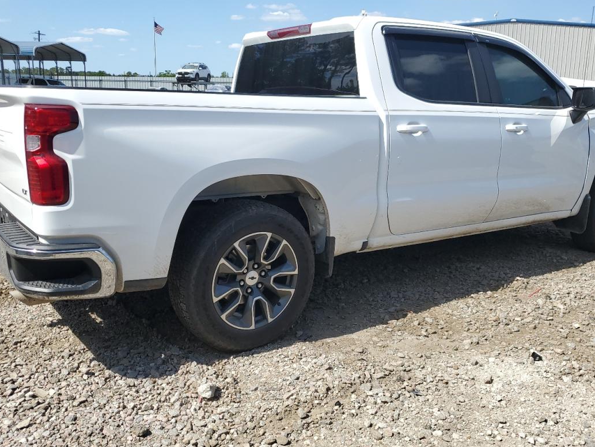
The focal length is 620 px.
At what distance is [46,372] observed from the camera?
3.39 meters

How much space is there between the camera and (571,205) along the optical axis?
5410mm

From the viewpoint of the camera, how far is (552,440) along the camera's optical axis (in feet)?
9.31

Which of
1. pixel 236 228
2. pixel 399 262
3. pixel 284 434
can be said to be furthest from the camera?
pixel 399 262

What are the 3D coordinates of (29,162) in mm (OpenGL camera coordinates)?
(-1272, 287, -2959)

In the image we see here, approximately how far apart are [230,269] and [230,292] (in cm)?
13

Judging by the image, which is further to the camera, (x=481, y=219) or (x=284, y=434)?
(x=481, y=219)

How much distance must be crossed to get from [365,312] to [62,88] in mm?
2466

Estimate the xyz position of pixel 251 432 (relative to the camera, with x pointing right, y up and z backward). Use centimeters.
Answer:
(-21, -99, -290)

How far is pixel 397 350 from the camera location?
3.78m

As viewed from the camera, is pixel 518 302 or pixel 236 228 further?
pixel 518 302

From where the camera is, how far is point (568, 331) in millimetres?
4082

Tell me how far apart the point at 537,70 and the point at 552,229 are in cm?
230

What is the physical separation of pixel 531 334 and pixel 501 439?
4.43ft

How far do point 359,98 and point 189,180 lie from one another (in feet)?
4.36

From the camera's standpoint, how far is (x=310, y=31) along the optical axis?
4518 mm

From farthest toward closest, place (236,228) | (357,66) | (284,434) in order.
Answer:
1. (357,66)
2. (236,228)
3. (284,434)

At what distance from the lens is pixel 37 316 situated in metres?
4.10

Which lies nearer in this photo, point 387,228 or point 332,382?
point 332,382

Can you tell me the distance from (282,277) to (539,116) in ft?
8.64

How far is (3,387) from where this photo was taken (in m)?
3.23

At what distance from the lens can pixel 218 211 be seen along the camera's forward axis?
357cm

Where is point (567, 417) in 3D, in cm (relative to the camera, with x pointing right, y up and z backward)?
(134, -96, -304)
